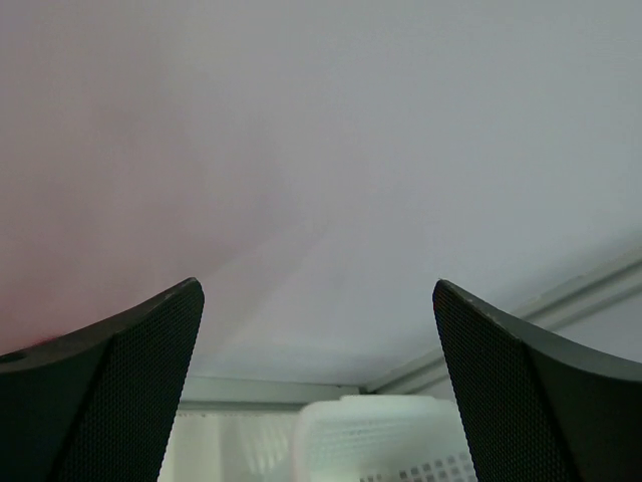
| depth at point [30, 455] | 6.7 centimetres |
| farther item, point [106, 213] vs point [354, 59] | point [106, 213] |
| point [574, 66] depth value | 16.5 centimetres |
